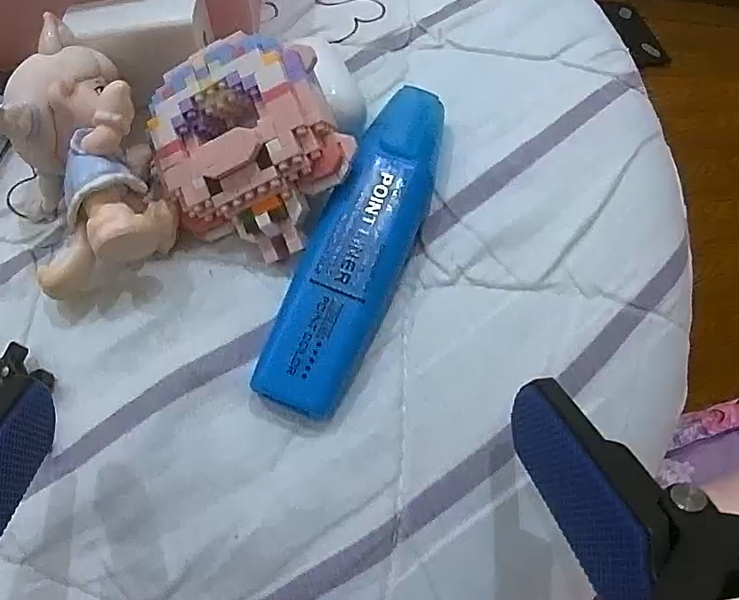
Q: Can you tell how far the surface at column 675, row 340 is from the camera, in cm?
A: 15.2 centimetres
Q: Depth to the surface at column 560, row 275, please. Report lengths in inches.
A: 6.0 inches
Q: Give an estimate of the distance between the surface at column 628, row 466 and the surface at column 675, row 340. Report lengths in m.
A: 0.084 metres
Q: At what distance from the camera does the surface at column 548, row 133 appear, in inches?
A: 6.8 inches
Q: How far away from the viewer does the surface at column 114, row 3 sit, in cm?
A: 14.8 centimetres
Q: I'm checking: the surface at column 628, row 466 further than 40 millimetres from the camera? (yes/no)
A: Yes
